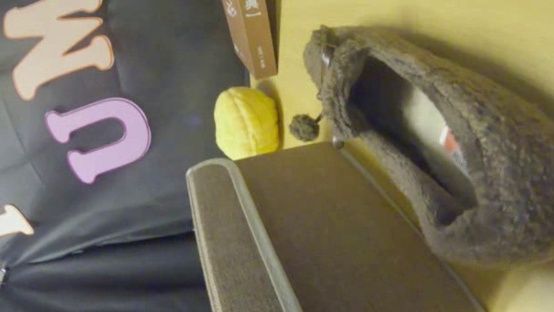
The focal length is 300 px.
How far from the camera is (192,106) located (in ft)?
2.990

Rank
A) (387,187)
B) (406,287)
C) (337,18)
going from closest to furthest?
(406,287)
(387,187)
(337,18)

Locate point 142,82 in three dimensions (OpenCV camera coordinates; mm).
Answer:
(-391, -272, 814)

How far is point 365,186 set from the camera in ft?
0.858

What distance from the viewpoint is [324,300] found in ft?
0.509

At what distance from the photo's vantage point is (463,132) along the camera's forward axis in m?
0.092

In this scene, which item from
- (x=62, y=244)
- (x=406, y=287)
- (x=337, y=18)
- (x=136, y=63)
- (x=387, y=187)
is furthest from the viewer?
(x=62, y=244)

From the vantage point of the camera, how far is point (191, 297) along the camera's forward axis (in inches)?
31.37

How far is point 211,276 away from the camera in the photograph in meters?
0.171

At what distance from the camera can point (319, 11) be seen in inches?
12.99

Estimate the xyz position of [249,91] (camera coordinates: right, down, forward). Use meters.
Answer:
(-0.052, -0.142, 0.555)

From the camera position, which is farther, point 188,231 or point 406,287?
point 188,231

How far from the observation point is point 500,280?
134 mm

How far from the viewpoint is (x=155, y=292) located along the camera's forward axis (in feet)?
2.651

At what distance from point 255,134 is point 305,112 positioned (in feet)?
0.392

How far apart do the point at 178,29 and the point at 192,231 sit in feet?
2.701

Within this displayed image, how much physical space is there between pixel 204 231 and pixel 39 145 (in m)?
0.938

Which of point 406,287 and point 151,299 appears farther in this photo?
point 151,299

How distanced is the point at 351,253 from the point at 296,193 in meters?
0.082

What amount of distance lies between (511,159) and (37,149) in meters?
1.127

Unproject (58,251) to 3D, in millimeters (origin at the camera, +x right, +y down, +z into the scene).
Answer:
(-916, 374, 950)

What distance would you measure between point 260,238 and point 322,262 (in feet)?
0.154

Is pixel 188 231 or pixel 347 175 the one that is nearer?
pixel 347 175
